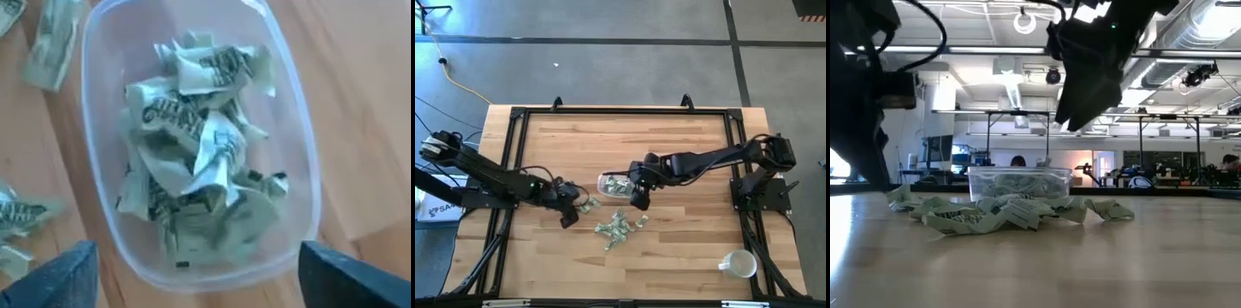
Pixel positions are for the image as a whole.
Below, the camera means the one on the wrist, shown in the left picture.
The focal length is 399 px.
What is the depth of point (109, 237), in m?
0.22
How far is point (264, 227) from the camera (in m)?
0.18
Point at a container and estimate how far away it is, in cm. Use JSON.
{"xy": [295, 211], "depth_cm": 21.5}
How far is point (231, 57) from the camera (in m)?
0.20
